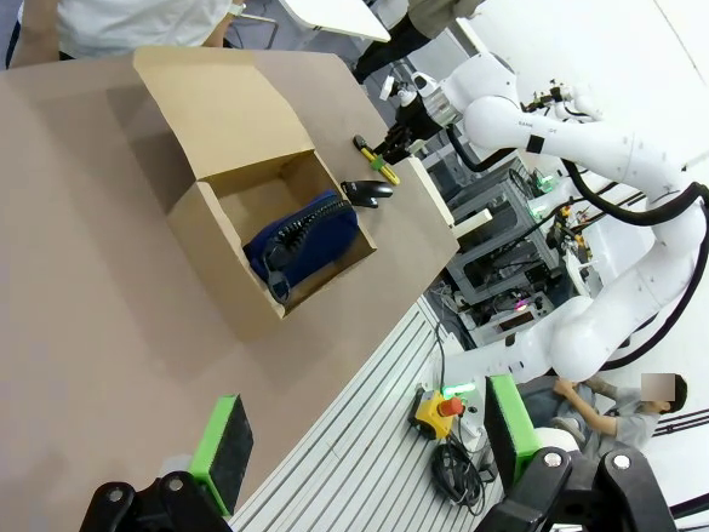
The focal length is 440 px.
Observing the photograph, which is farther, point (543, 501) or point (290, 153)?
point (290, 153)

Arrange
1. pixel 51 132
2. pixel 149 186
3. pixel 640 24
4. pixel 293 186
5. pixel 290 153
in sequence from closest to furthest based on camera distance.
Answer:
pixel 51 132 → pixel 149 186 → pixel 290 153 → pixel 293 186 → pixel 640 24

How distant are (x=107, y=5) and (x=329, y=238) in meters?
0.48

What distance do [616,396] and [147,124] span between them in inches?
108.42

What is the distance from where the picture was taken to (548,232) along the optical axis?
2.46 m

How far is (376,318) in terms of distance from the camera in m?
0.73

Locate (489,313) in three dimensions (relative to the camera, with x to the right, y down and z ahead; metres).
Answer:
(0.936, 0.328, 2.956)

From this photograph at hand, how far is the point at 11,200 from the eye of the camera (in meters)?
0.36

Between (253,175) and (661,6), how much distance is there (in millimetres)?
4111

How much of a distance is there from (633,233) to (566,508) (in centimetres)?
268.6

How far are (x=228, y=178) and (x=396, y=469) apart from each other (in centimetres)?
62.3

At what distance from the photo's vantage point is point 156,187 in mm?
513

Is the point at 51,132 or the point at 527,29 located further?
the point at 527,29

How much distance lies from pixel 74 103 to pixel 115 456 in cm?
42.4

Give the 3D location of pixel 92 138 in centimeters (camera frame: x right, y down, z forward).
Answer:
(-32.3, -15.8, 46.1)

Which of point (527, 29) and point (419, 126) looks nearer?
point (419, 126)

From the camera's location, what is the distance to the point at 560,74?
3396 mm

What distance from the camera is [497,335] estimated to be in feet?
9.48

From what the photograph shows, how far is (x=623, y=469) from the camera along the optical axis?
81mm

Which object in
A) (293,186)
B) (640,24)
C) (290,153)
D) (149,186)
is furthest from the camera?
(640,24)

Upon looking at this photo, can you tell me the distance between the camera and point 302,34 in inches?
43.89

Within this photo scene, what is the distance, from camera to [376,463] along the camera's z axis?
76.3 centimetres

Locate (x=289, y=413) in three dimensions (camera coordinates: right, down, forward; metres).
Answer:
(-0.082, 0.184, 0.522)
